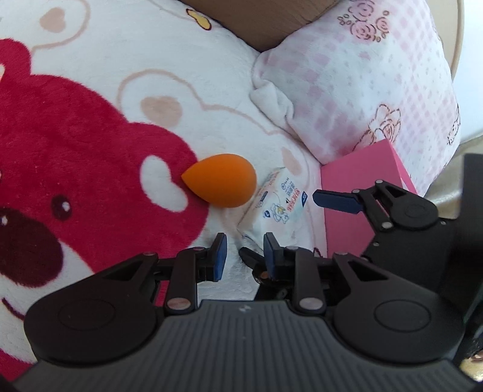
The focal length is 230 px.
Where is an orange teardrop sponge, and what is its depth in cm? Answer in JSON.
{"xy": [222, 181], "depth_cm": 15.3}
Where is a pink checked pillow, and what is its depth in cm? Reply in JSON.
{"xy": [362, 75], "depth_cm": 24.2}
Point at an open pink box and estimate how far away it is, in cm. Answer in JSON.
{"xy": [362, 169], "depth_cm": 25.6}
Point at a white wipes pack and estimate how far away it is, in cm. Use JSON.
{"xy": [281, 205], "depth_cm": 19.9}
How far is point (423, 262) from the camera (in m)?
0.10
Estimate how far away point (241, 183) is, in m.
0.16
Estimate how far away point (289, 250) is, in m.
0.11
